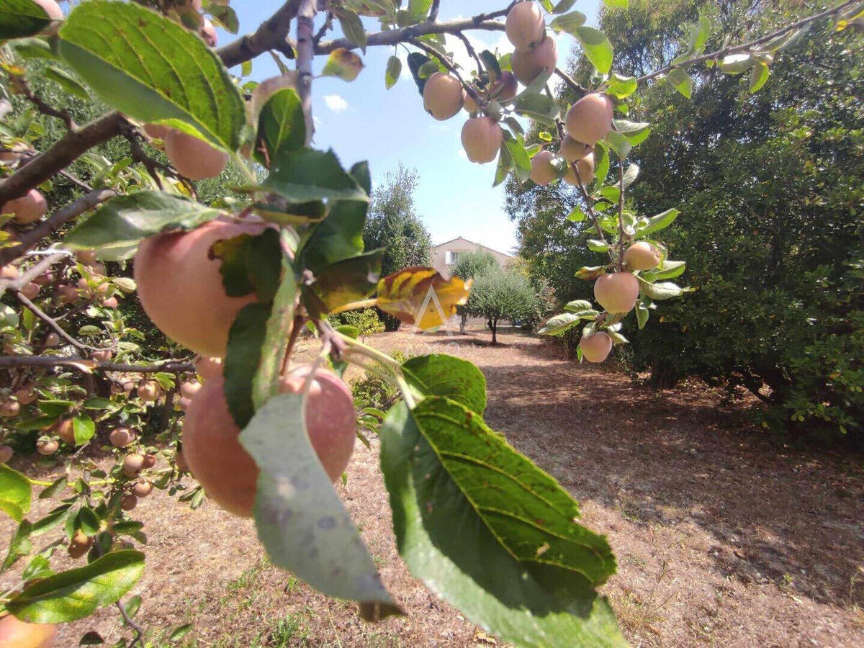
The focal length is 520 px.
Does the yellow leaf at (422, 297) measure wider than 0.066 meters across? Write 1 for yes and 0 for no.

0

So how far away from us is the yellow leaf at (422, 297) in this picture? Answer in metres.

Depth: 0.281 meters.

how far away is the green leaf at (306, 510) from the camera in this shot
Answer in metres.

Somewhere near 0.166 meters.

